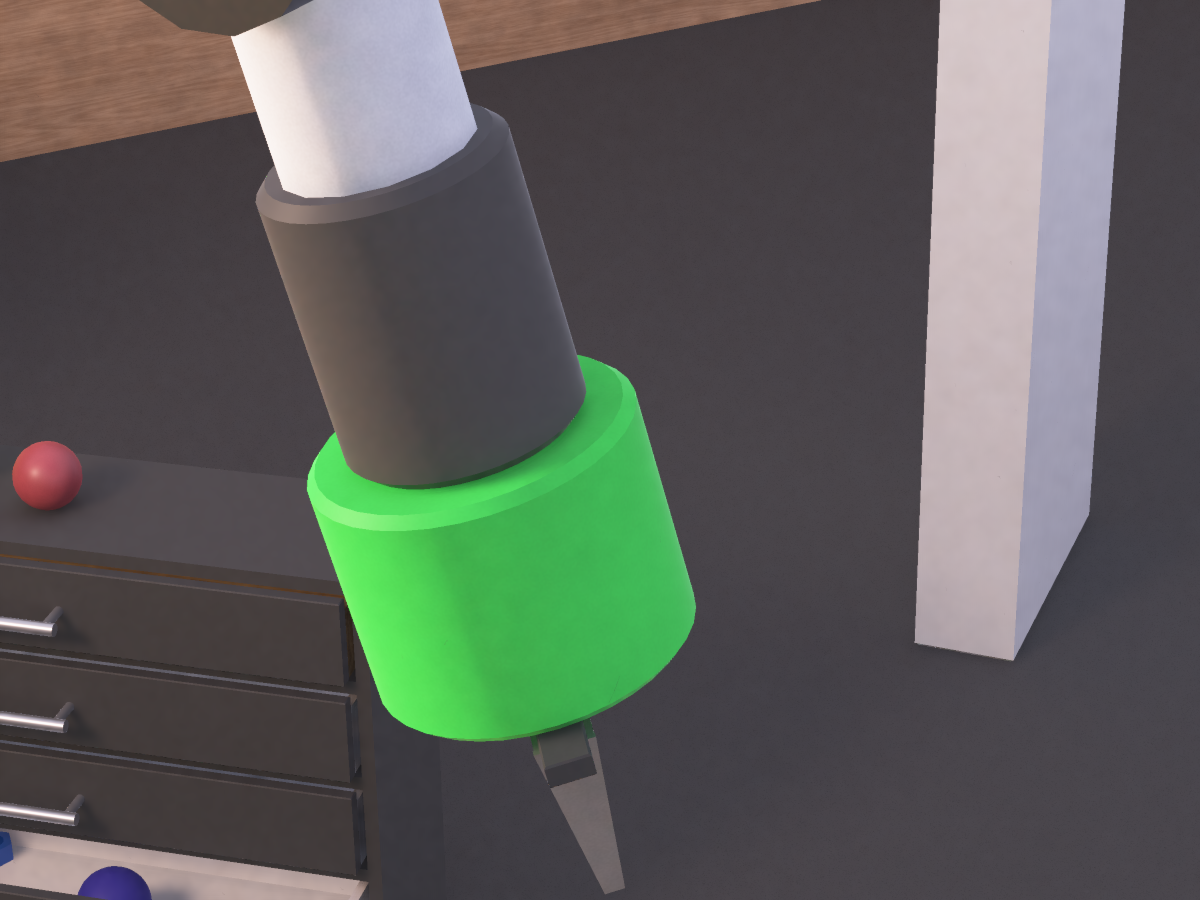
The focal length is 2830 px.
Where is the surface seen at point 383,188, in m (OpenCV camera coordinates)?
(-0.047, -0.057, 0.617)

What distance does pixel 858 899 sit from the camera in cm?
261.8

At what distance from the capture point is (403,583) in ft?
2.130

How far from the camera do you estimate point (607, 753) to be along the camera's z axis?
9.342ft

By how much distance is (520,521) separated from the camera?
638mm

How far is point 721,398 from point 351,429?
116.01 inches

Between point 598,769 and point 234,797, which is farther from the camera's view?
point 234,797

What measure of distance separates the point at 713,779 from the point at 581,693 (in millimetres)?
2162

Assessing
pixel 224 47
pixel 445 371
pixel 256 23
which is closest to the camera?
pixel 256 23

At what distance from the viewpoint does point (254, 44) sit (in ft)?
1.996

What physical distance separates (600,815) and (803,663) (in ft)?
7.610

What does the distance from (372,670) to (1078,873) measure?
80.98 inches

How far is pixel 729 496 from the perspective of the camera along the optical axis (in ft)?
10.977

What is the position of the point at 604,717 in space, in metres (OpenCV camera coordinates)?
(0.005, 0.275, 2.909)

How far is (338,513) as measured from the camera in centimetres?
65.3

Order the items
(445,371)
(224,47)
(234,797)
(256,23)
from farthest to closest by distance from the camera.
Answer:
1. (224,47)
2. (234,797)
3. (445,371)
4. (256,23)

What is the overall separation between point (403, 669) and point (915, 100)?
4002 millimetres

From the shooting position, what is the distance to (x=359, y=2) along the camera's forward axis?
0.601m

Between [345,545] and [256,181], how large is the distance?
3697 millimetres

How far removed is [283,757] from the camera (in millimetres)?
2295

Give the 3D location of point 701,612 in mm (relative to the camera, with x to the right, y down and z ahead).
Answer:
(111, 178, 3100)

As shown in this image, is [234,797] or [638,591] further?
[234,797]
